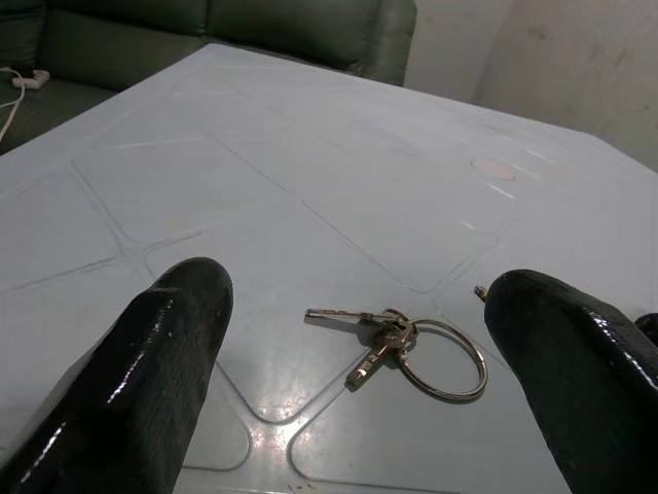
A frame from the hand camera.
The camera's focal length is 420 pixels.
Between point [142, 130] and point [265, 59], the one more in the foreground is point [142, 130].
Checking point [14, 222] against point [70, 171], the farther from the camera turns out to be point [70, 171].
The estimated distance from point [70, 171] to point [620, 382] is 27.8 cm.
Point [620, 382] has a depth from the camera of 6.2 cm.
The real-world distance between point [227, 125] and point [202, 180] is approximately 12.8 cm.
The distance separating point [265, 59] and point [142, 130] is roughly 45.0 cm.
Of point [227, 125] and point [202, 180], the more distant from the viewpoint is point [227, 125].
